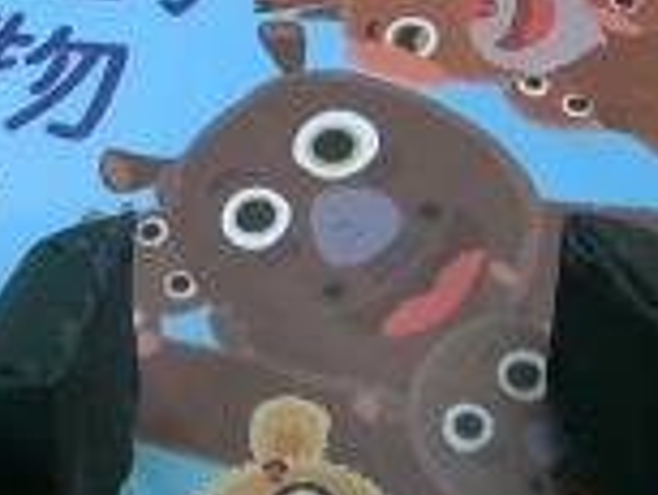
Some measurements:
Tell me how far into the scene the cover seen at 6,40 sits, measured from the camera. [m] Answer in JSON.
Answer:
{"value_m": 0.146}
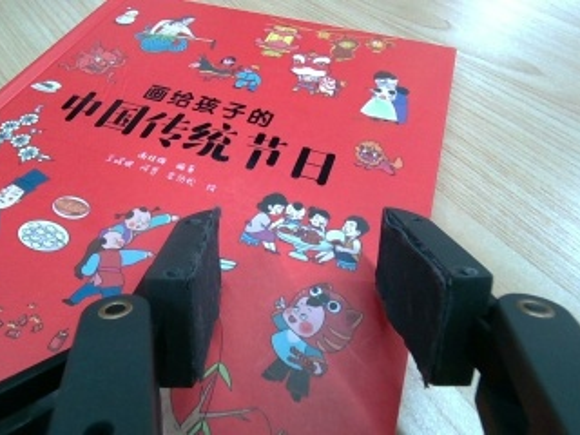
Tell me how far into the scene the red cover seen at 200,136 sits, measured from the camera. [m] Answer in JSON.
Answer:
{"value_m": 0.143}
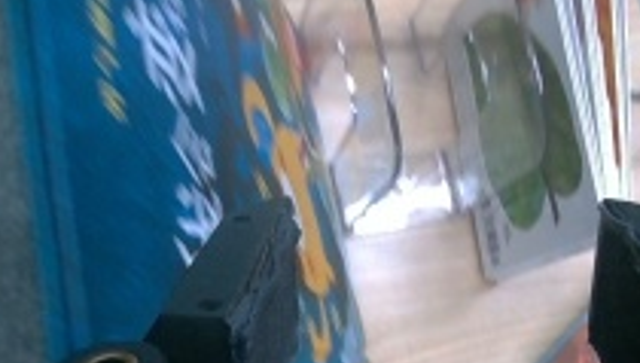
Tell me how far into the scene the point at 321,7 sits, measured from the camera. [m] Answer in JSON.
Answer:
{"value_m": 0.445}
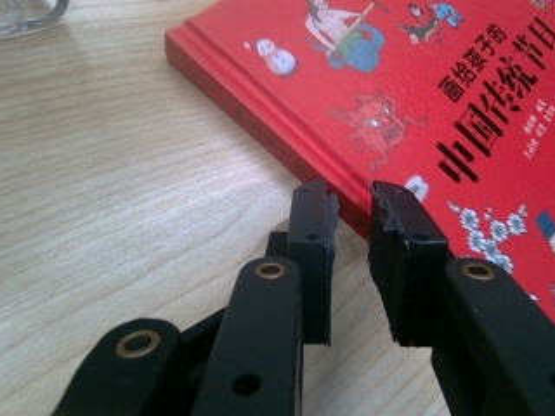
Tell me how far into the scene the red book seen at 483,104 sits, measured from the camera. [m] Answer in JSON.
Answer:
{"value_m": 0.136}
